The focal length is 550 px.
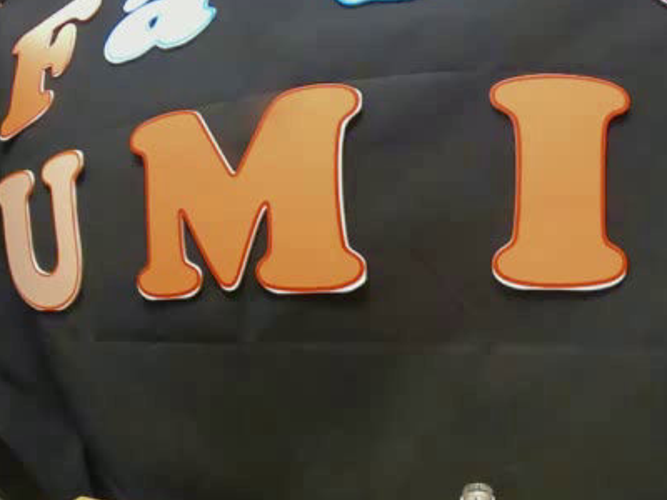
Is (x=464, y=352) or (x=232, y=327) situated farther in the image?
(x=232, y=327)

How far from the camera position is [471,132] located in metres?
0.616

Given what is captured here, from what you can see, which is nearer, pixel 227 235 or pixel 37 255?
pixel 227 235

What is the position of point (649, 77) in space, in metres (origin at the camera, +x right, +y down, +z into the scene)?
(0.360, -0.270, 0.550)

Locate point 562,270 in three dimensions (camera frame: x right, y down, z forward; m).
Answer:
(0.264, 0.020, 0.582)

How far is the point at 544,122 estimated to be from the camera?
0.589 metres

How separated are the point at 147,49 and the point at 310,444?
73.8 cm

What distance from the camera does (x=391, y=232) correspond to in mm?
647

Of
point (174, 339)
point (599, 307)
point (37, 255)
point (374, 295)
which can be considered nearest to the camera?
point (599, 307)

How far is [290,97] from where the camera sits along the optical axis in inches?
27.00

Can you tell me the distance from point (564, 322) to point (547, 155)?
0.751ft

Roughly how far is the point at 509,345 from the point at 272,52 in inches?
21.63

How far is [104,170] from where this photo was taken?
0.794 meters

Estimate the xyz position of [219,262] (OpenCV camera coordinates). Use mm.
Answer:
(-156, 13, 722)

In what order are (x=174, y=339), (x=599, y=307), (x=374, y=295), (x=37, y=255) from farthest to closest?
(x=37, y=255) > (x=174, y=339) > (x=374, y=295) > (x=599, y=307)

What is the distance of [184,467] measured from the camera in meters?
0.770

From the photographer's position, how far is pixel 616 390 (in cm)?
55.7

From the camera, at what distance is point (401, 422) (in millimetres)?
648

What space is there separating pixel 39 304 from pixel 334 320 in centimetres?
56.6

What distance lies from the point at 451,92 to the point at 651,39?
0.271 m

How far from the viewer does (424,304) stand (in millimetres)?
636

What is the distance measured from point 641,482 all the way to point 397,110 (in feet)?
2.057
